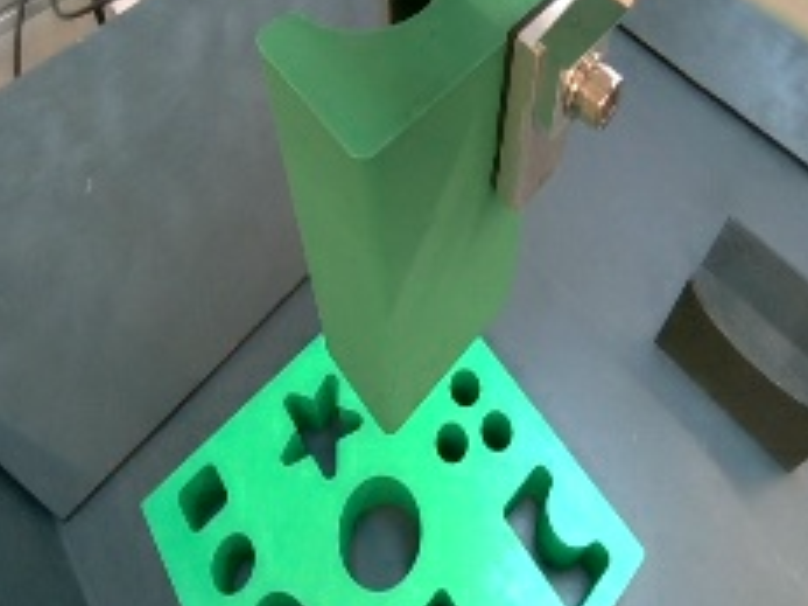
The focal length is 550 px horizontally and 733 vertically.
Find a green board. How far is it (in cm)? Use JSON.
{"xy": [260, 527], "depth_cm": 34.3}
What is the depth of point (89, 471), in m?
0.390
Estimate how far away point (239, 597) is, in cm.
32.5
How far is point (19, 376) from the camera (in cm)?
34.7
